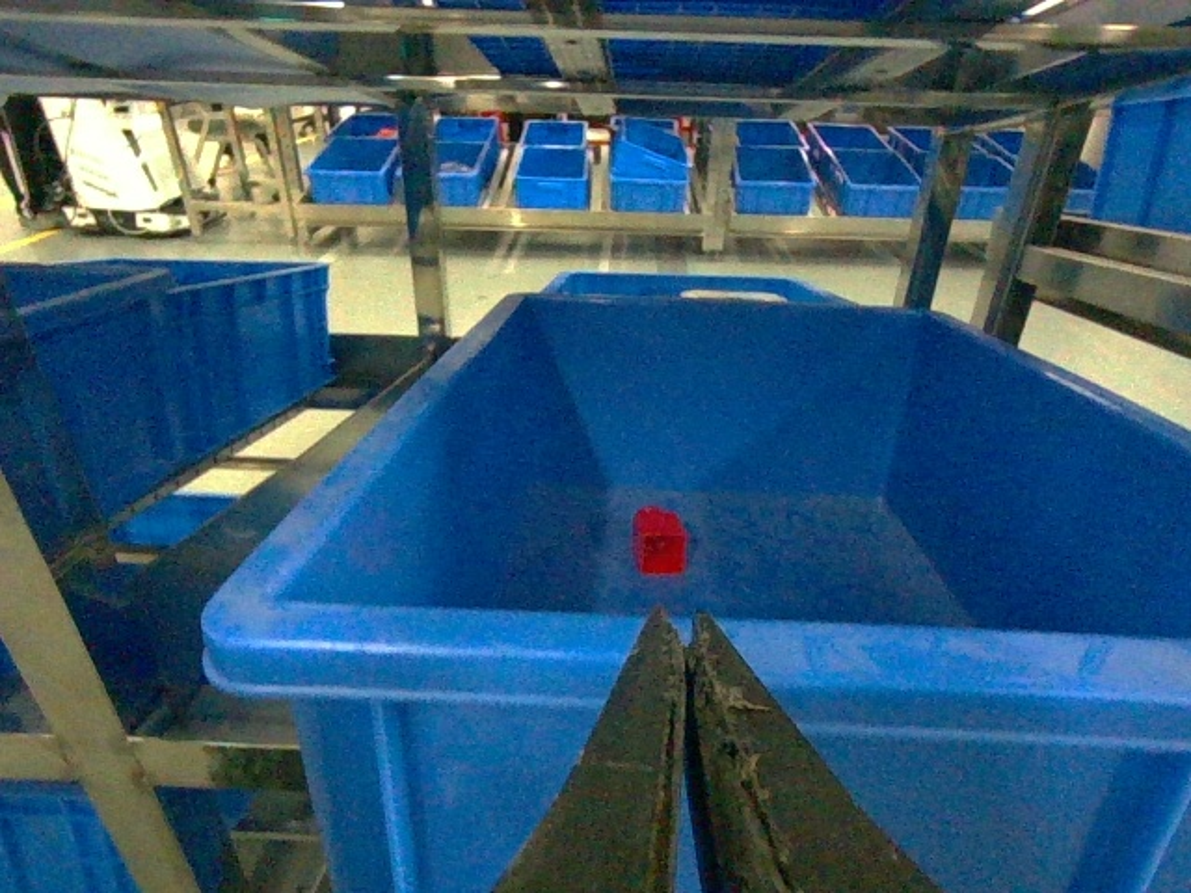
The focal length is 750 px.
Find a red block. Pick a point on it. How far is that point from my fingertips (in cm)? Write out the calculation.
Where the fingertips would meet: pixel (673, 631), depth ≈ 10.1 cm
Red block: pixel (661, 540), depth ≈ 53.2 cm
Ahead = object depth - fingertip depth = 53.2 - 10.1 = 43.1 cm
Right of the fingertips ≈ 2.9 cm
Down from the fingertips ≈ 3.3 cm
Straight-line distance = √(ahead² + right² + down²) = √(43.1² + 2.9² + 3.3²) = 43.3 cm
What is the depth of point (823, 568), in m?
0.552
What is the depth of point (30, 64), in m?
0.583
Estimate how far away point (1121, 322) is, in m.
0.769
